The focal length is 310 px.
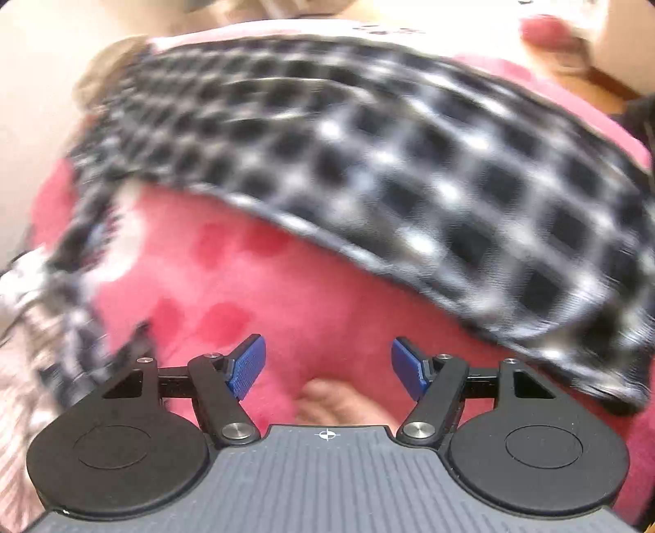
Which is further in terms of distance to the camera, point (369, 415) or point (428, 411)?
point (369, 415)

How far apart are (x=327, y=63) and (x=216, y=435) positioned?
35.0cm

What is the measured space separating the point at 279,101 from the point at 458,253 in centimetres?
23.8

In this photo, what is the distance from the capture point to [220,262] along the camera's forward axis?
267 millimetres

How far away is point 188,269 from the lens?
27.7 centimetres

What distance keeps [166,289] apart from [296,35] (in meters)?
0.36

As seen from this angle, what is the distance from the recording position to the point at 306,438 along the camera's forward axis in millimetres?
62

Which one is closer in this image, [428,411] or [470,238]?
[428,411]

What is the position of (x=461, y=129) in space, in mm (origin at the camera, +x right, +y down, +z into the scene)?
(114, -122, 227)

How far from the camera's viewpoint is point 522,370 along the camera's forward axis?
8.4 cm

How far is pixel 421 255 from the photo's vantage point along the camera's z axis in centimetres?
21.6

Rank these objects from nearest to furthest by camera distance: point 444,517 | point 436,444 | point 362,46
point 444,517
point 436,444
point 362,46

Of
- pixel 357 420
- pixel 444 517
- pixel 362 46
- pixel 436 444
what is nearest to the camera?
pixel 444 517

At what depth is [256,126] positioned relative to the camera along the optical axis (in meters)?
0.29

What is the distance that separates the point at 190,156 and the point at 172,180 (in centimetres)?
3.6

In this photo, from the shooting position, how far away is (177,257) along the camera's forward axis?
28.6 cm

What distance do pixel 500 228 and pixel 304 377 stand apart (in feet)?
0.61

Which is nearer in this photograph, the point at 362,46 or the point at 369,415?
the point at 369,415

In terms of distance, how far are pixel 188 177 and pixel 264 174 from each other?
0.361ft

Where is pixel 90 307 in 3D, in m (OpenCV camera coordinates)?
(-0.323, 0.050, 0.311)

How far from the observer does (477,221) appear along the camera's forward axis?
0.21 metres

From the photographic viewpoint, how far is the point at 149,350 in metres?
0.26

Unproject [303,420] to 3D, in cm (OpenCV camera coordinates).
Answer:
(-2.0, 10.9, 20.2)
